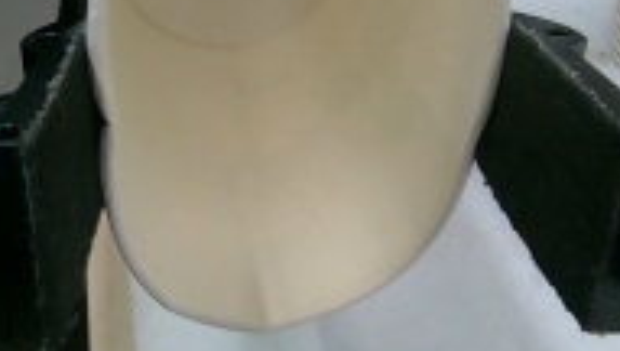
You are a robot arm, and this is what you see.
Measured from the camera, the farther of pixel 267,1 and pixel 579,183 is pixel 267,1.
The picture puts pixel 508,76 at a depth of 10.4 cm.
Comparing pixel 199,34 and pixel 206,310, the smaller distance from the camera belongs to pixel 206,310.
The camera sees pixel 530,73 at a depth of 9.6 cm.
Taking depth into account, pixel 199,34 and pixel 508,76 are 6.8 cm apart.
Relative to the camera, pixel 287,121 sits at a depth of 13.7 cm.
